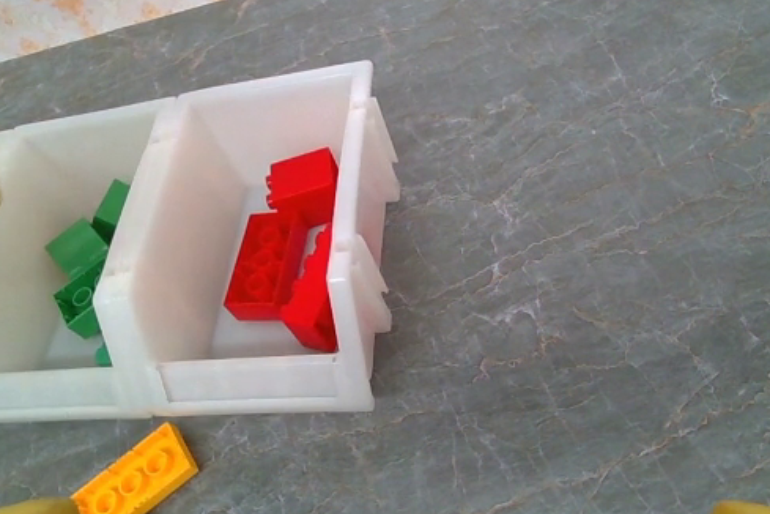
(1) To make the centring error on the orange-yellow brick at (x=118, y=497) worse, should the camera be rotated right or left?
Solution: Right
(2) If something struck the orange-yellow brick at (x=118, y=497) on its right as seen in the photo, would the orange-yellow brick at (x=118, y=497) move toward the edge or the middle of the frame?
Solution: The edge
(3) Where would you grab the green brick at (x=79, y=248), its right or left side, to pull it out toward the nearest side edge of the image?
Solution: Left
(4) Would nudging the camera rightward bring the green brick at (x=79, y=248) closer to the middle of the view?
Solution: No
